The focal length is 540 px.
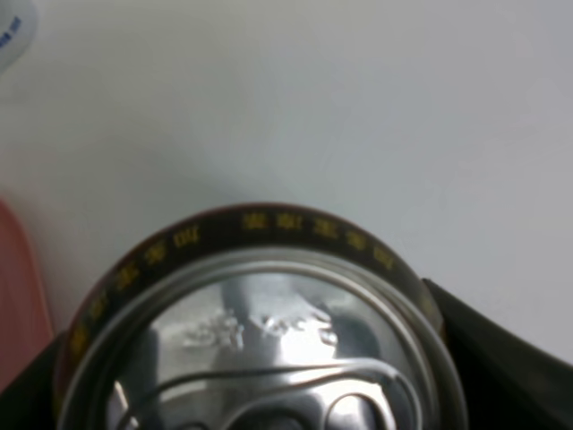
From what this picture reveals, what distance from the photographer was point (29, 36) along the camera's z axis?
24.8cm

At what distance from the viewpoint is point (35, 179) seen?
235mm

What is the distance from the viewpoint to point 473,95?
0.759 feet

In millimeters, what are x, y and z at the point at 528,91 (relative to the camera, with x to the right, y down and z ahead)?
(100, -52, 230)

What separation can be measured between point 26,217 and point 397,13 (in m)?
0.182

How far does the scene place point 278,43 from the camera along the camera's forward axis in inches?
9.52

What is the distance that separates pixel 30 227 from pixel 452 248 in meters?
0.175

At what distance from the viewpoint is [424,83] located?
0.768 feet

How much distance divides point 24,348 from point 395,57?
0.196 m

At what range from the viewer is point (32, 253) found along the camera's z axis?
0.230 meters

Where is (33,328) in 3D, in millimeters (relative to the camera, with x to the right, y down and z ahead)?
(-104, 46, 225)

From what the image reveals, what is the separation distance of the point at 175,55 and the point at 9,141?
0.266ft

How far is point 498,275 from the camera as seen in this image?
0.702 ft

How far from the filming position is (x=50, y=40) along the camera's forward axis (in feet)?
0.812

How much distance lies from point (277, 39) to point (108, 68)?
7.6 cm

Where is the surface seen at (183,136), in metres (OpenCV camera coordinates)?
(-0.045, -0.034, 0.235)

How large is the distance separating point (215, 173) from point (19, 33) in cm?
11.1

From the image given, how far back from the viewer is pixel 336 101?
23.5 cm
